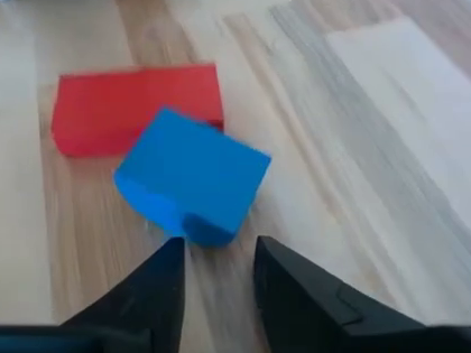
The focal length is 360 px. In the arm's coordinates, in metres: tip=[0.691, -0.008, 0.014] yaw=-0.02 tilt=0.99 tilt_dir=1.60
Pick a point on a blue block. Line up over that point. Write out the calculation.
Blue block: pixel (193, 180)
Where the gripper would land: (222, 252)
Error right in the image: about -0.007 m
Error up in the image: about 0.004 m
Image right, in the arm's axes = (cos(yaw), sin(yaw)) = (cos(-0.02), sin(-0.02)) = (1.000, -0.020)
Image up, in the arm's axes = (-sin(yaw), cos(yaw)) = (0.020, 1.000)
Move = error right * image right + error up * image up = -0.007 * (1.000, -0.020) + 0.004 * (0.020, 1.000) = (-0.007, 0.004) m
New position = tip + move = (0.691, -0.008) + (-0.007, 0.004) = (0.684, -0.004) m
Length of the move = sqrt((-0.007)^2 + 0.004^2) = 0.008 m
Lined up before moving (within 0.02 m)? 0.008 < 0.02, so yes
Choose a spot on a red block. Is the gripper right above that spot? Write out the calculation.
Red block: pixel (137, 105)
Where the gripper would land: (222, 252)
Error right in the image: about -0.024 m
Error up in the image: about 0.037 m
Image right, in the arm's axes = (cos(yaw), sin(yaw)) = (cos(-0.02), sin(-0.02)) = (1.000, -0.020)
Image up, in the arm's axes = (-sin(yaw), cos(yaw)) = (0.020, 1.000)
Move = error right * image right + error up * image up = -0.024 * (1.000, -0.020) + 0.037 * (0.020, 1.000) = (-0.023, 0.037) m
New position = tip + move = (0.691, -0.008) + (-0.023, 0.037) = (0.668, 0.029) m
Length of the move = sqrt((-0.023)^2 + 0.037^2) = 0.044 m
Lined up (within 0.02 m)? 0.044 >= 0.02, so no
